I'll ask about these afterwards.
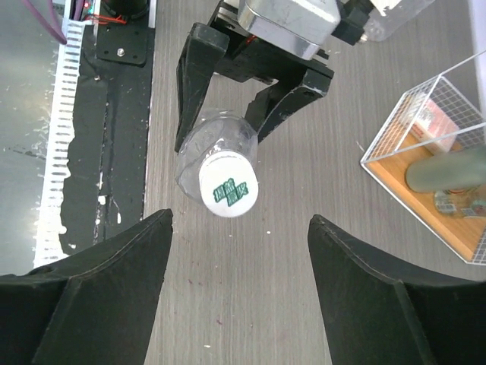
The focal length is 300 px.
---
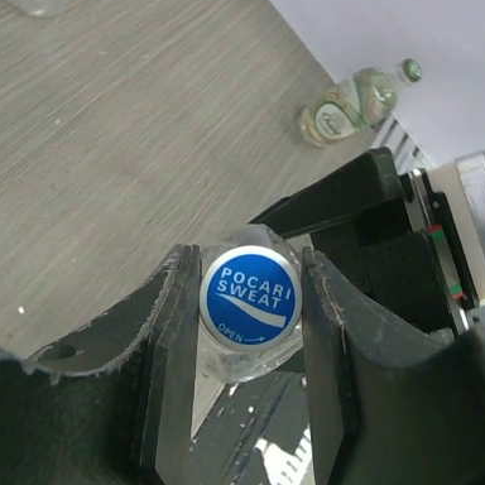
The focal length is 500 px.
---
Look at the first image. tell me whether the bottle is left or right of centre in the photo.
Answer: Right.
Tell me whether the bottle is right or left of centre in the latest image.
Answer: Right.
